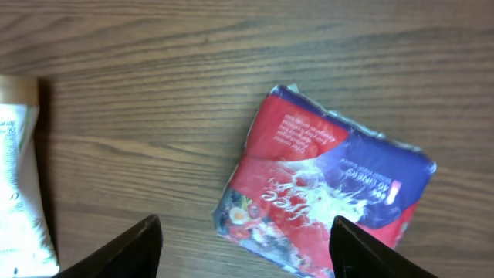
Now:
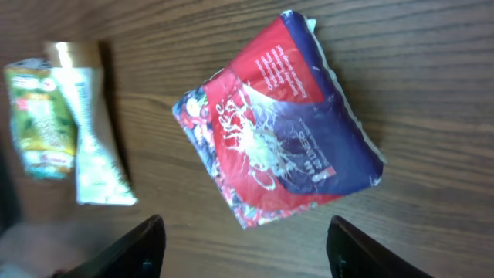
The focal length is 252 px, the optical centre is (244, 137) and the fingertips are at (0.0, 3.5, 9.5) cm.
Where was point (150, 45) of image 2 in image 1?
[104, 86]
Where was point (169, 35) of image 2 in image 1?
[128, 78]
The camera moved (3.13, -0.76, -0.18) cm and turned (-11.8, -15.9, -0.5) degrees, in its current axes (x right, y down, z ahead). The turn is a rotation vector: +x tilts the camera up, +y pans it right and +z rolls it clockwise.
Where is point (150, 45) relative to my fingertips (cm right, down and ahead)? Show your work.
Same point in image 1: (104, 86)
Lens distortion: small
Corrected for the turn = (104, 86) rotated by (11.8, 15.9, 0.5) degrees = (180, 36)
Disparity in x = 180 - 150 = 30 px
Pixels from centre = 180 - 244 = -64 px
Depth = (focal length · move right - pixels from centre · move ahead) / disparity = (252 · 3.13 - (-64) · (-0.18)) / 30 = (788.76 - 11.52) / 30 = 777.24 / 30 = 25.9 cm
Right of the camera = (x - centre x) · depth / focal length = (150 - 244) · 25.9 / 252 = -9.7 cm
Down from the camera = (y - centre y) · depth / focal length = (45 - 137) · 25.9 / 252 = -9.5 cm
From the fingertips = (right, down, depth) - fingertips = (-9.7, -9.5, 25.9) - (0.0, 3.5, 9.5) = (-9.7, -13.0, 16.4) cm
Between the fingers? no
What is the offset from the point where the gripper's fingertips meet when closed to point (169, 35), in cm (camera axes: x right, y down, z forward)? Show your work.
Same point in image 1: (128, 78)
Lens distortion: small
Corrected for the turn = (128, 78) rotated by (11.8, 15.9, 0.5) degrees = (201, 26)
Disparity in x = 201 - 169 = 32 px
Pixels from centre = 201 - 244 = -43 px
Depth = (focal length · move right - pixels from centre · move ahead) / disparity = (252 · 3.13 - (-43) · (-0.18)) / 32 = (788.76 - 7.74) / 32 = 781.02 / 32 = 24.4 cm
Right of the camera = (x - centre x) · depth / focal length = (169 - 244) · 24.4 / 252 = -7.3 cm
Down from the camera = (y - centre y) · depth / focal length = (35 - 137) · 24.4 / 252 = -9.9 cm
From the fingertips = (right, down, depth) - fingertips = (-7.3, -9.9, 24.4) - (0.0, 3.5, 9.5) = (-7.3, -13.4, 14.9) cm
Between the fingers? no
